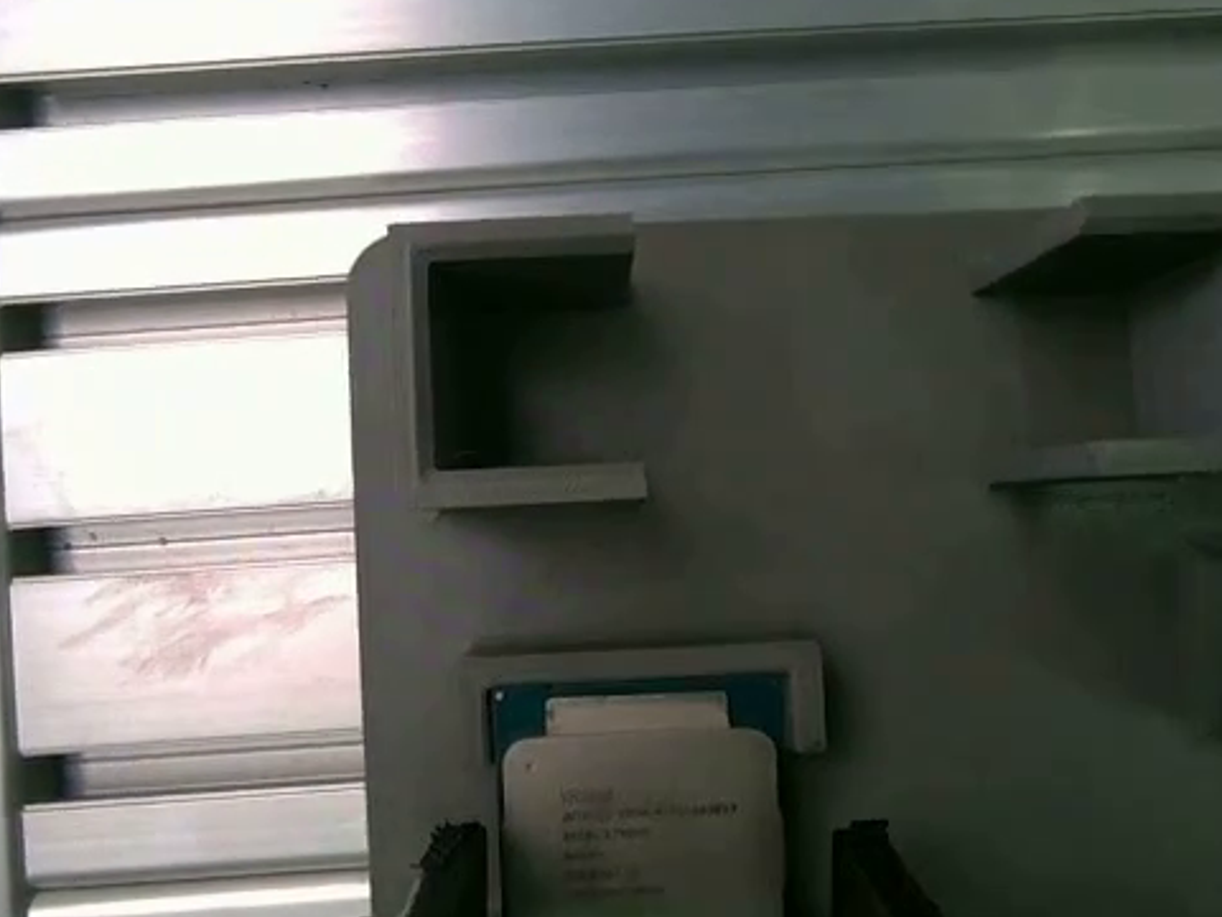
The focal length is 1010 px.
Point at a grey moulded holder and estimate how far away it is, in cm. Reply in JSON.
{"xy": [1172, 312], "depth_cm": 16.0}
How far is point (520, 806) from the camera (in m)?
0.155
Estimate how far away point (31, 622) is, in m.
0.177
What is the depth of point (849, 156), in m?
0.182
